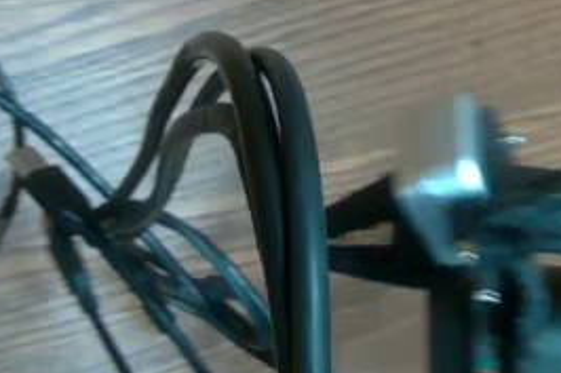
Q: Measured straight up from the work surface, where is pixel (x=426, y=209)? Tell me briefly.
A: It's 22.2 centimetres up.
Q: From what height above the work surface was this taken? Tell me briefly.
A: The camera is at 38.7 centimetres.
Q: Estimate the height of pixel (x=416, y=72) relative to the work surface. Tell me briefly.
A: Its height is 0.0 centimetres.
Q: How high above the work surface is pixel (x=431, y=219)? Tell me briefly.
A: It's 22.1 centimetres up.
